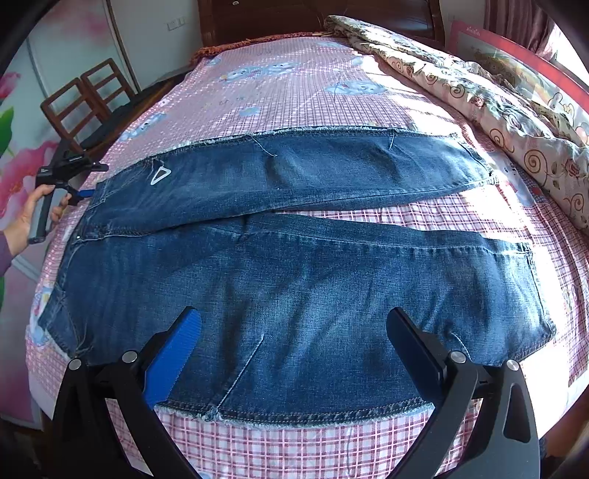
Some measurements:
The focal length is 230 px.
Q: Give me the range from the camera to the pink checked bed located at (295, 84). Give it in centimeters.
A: 52.3 centimeters
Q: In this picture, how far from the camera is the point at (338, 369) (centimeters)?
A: 17.3 centimeters
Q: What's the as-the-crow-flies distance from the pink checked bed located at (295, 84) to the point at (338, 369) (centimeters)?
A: 66.3 centimeters
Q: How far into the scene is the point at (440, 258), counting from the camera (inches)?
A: 8.4 inches
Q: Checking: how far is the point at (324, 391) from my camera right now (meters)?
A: 0.164 meters
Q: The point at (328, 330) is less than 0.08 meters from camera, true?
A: No
